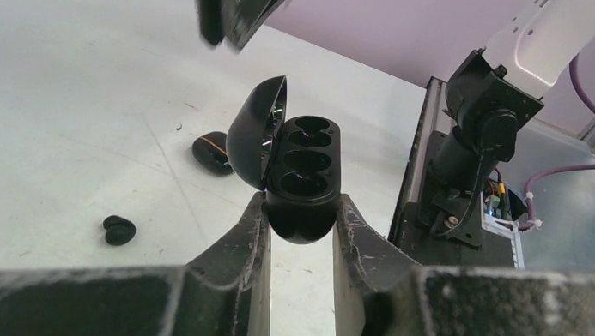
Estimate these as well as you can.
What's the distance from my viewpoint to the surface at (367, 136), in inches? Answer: Approximately 19.3 inches.
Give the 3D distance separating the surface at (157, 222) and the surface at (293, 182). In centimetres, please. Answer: Approximately 23.0 centimetres.
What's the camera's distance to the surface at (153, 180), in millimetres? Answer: Approximately 348 millimetres.
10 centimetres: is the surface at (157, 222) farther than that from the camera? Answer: Yes.
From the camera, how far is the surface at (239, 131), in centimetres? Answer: Approximately 11.8 centimetres.
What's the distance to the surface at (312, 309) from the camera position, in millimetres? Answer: Approximately 288 millimetres.
